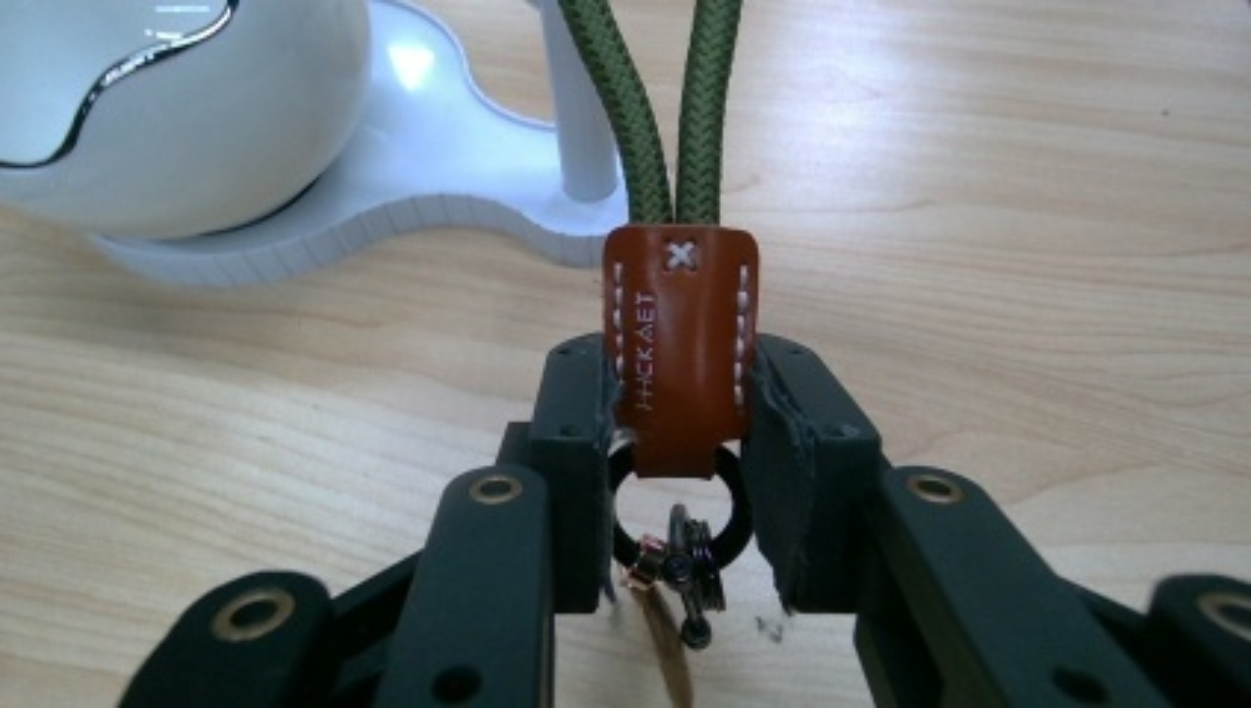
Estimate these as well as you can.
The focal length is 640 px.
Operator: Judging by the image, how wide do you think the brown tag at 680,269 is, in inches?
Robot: It measures about 0.8 in.
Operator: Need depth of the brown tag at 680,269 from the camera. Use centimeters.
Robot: Maybe 9.1 cm.
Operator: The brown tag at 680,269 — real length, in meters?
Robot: It comes to about 0.037 m.
